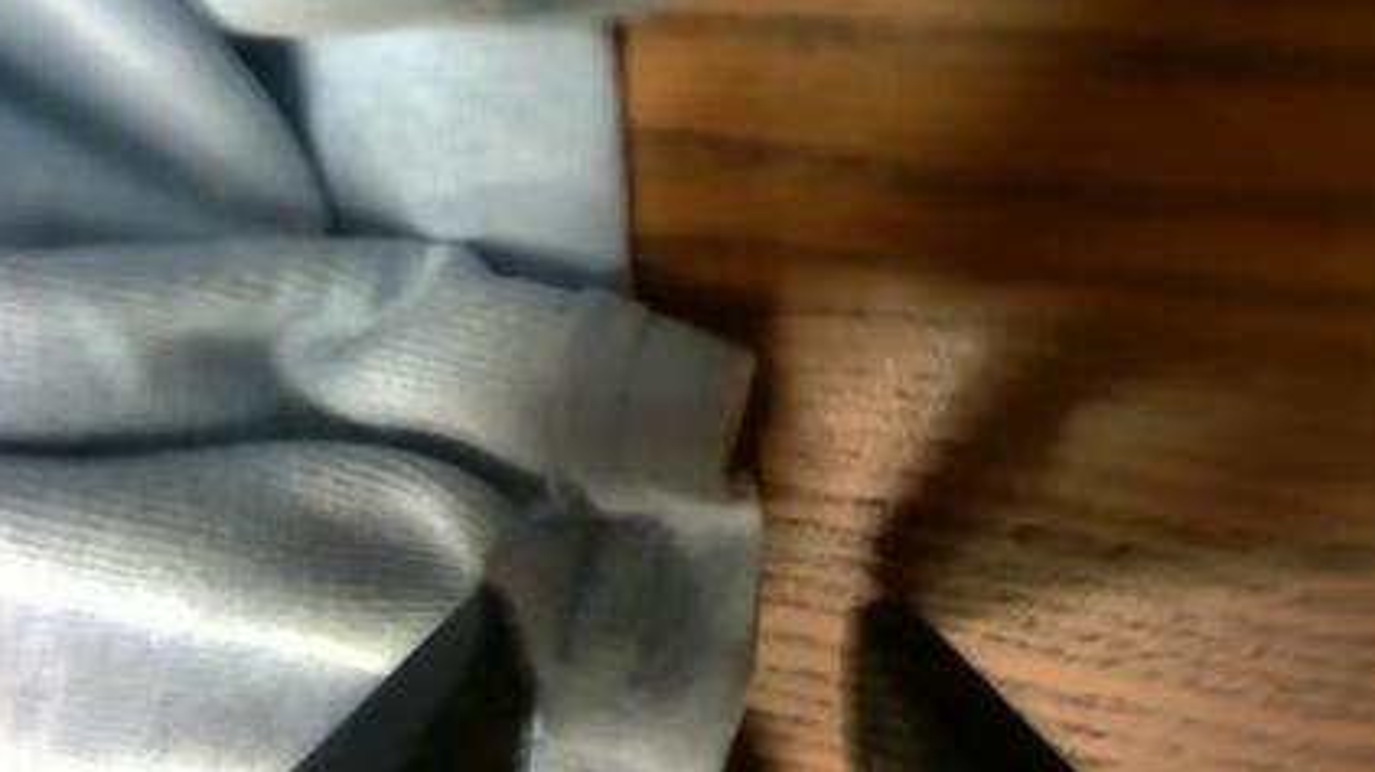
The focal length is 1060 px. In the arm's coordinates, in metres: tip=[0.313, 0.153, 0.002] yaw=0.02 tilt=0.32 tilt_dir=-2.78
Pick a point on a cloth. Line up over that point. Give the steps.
Cloth: pixel (161, 366)
Where the gripper would land: (689, 630)
Gap right in the picture ≈ -0.044 m
Gap up in the picture ≈ 0.026 m
Picture right, in the arm's axes = (cos(yaw), sin(yaw)) = (cos(0.02), sin(0.02)) = (1.000, 0.020)
Picture up, in the arm's axes = (-sin(yaw), cos(yaw)) = (-0.020, 1.000)
Move = gap right × picture right + gap up × picture up = -0.044 × (1.000, 0.020) + 0.026 × (-0.020, 1.000) = (-0.045, 0.025) m
Target = tip + move = (0.313, 0.153) + (-0.045, 0.025) = (0.268, 0.178) m
Length of the move = √((-0.045)² + 0.025²) = 0.051 m
Lined up before moving (within 0.02 m)? 0.051 ≥ 0.02, so no
